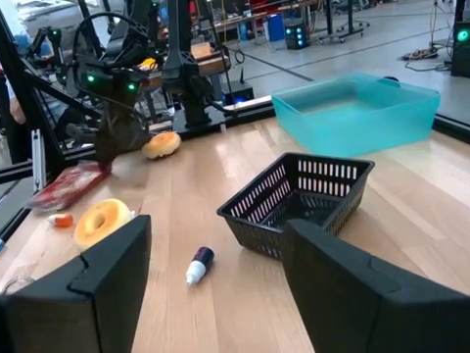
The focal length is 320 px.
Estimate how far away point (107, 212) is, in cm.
45.0
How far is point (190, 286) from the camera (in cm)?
32.8
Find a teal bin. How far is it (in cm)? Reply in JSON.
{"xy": [378, 122], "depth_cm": 43.9}
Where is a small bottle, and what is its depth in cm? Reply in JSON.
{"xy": [200, 266], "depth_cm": 33.2}
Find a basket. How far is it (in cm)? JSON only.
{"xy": [308, 187], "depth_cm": 41.6}
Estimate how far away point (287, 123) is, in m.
0.605
